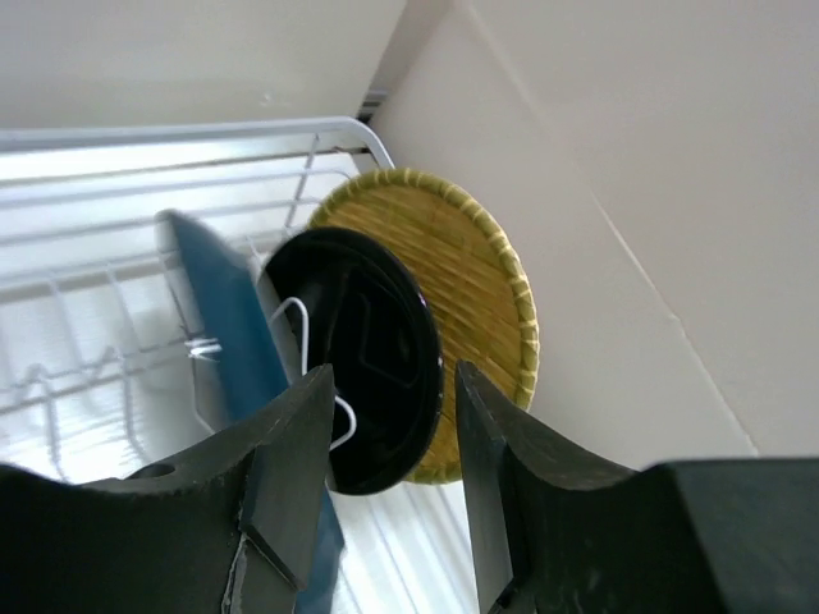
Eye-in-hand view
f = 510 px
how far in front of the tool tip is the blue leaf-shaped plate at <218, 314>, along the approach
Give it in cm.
5.9 centimetres
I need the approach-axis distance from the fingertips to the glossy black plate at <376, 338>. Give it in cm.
7.4 centimetres
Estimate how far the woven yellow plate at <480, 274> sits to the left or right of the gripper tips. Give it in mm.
Right: 38 millimetres
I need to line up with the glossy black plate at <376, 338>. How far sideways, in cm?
Left: 1.2 centimetres
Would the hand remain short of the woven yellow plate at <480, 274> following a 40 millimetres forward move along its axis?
Yes
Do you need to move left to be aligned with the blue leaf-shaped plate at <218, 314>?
Yes
